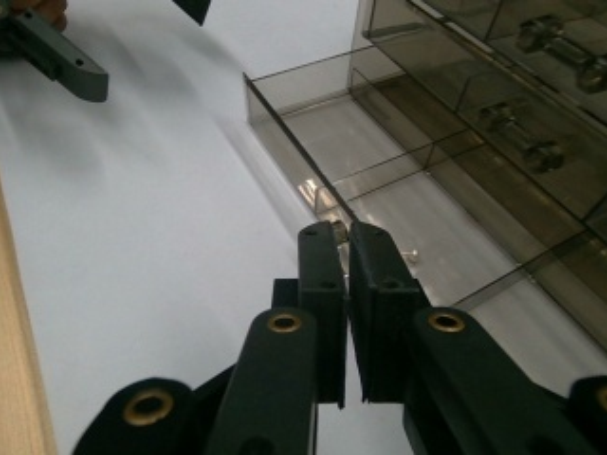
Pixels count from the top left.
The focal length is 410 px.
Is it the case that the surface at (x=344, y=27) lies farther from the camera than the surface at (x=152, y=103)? yep
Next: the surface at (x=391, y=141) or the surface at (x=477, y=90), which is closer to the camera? the surface at (x=477, y=90)
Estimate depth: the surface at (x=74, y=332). ~15.2 centimetres
